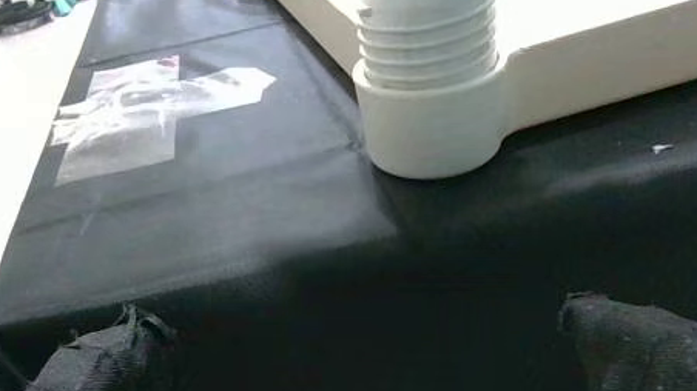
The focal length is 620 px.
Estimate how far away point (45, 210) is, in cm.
24.7
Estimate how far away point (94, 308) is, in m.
0.192
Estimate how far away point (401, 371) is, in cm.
20.3
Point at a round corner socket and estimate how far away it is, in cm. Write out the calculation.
Location: (423, 136)
Edge pixels: (362, 121), (507, 117)
Apparent size = sqrt((507 - 362)^2 + (121 - 117)^2) = 145 px
True size: about 5.0 cm
Distance from the camera = focal length * true size / apparent size = 620 * 5.0 / 145 = 21.4 cm
